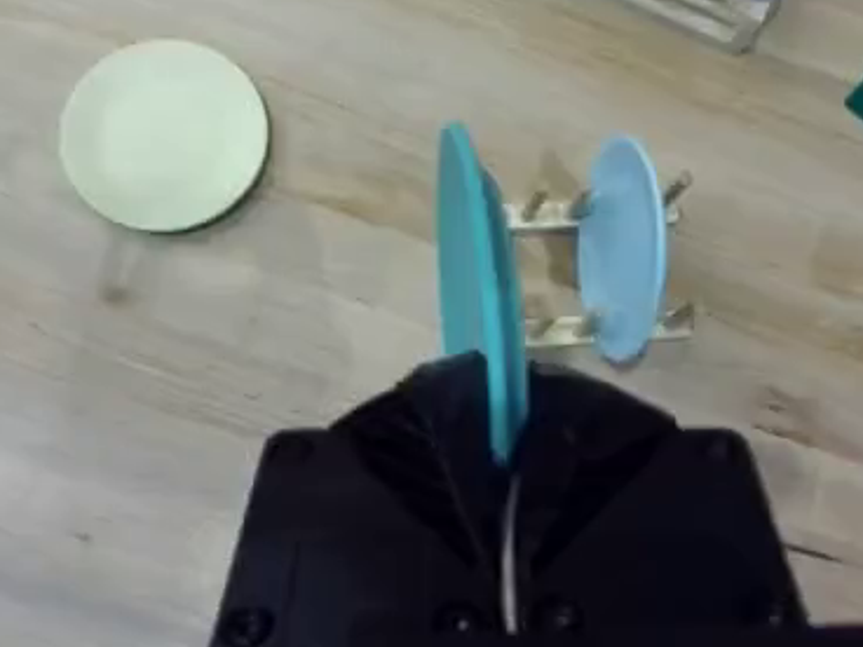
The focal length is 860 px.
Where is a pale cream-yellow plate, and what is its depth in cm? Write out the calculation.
Pixel: (162, 118)
Edge pixels: (62, 135), (268, 135)
Size in pixels = 268 - 62 = 206 px
True size ≈ 11.5 cm
Distance = focal length × true size / size in pixels = 860 × 11.5 / 206 = 48.0 cm
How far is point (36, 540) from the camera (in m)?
0.450
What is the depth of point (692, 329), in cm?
50.0
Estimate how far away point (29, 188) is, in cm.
48.3
